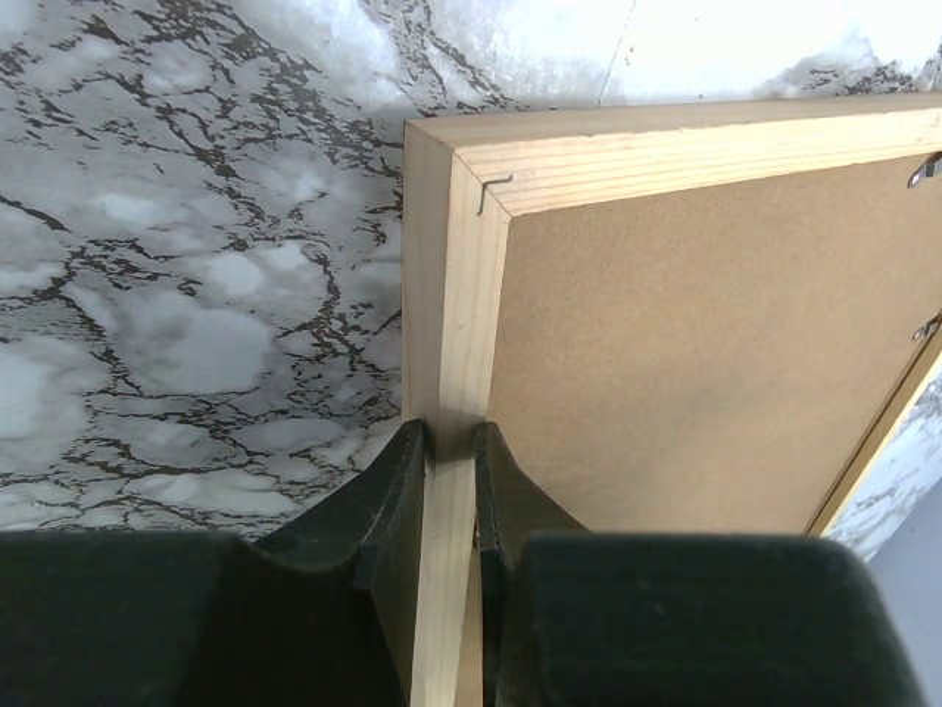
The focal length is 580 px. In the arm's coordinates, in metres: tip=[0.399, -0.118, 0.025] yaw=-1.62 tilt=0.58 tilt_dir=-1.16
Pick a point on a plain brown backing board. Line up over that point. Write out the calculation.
Plain brown backing board: at (704, 345)
Going straight down, the gripper lands at: (449, 433)
Error right in the image ≈ 0.103 m
Error up in the image ≈ -0.011 m (measured in the arm's xy plane; from this camera angle, the point appears above the landing spot)
Image right, in the arm's axes = (cos(yaw), sin(yaw)) = (cos(-1.62), sin(-1.62)) = (-0.049, -0.999)
Image up, in the arm's axes = (-sin(yaw), cos(yaw)) = (0.999, -0.049)
Move = error right × image right + error up × image up = 0.103 × (-0.049, -0.999) + (-0.011) × (0.999, -0.049) = (-0.016, -0.102) m
Goal = tip + move = (0.399, -0.118) + (-0.016, -0.102) = (0.383, -0.220) m
Length of the move = √((-0.016)² + (-0.102)²) = 0.103 m
Lined up before moving (within 0.02 m)? 0.103 ≥ 0.02, so no
